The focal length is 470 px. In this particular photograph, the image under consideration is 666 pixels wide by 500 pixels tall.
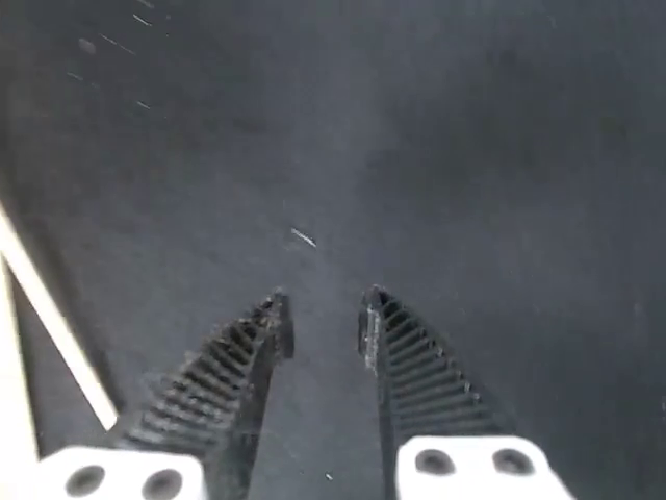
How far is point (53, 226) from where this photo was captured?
18.1 centimetres

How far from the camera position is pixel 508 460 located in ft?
0.257

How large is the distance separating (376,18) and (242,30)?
46 mm

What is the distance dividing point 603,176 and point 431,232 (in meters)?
0.062

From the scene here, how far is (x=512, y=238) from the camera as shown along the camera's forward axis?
17.2 cm

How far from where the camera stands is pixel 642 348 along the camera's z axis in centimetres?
17.7

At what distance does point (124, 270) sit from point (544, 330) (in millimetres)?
162

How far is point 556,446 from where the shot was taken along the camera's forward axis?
187 millimetres

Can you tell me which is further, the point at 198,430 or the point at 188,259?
the point at 188,259

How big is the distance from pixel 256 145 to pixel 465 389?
11.3 centimetres

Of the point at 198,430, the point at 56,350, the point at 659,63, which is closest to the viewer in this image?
the point at 198,430

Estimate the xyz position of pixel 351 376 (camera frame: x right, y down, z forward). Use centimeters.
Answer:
(1.0, 5.3, 18.6)

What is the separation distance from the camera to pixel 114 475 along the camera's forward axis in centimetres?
7.2

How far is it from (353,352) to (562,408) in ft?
0.275

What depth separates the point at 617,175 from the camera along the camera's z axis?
0.542ft

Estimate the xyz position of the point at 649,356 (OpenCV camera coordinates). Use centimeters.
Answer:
(12.1, 4.3, 17.8)

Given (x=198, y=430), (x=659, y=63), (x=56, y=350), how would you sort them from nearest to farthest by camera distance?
(x=198, y=430)
(x=659, y=63)
(x=56, y=350)

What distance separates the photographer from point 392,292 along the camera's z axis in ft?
0.586

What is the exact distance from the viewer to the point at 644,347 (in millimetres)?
177

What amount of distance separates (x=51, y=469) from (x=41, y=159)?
0.138 metres

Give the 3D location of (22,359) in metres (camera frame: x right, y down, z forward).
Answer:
(-0.124, 0.048, 0.194)

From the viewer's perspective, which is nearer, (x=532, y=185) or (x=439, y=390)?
(x=439, y=390)

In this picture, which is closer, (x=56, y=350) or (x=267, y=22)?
(x=267, y=22)
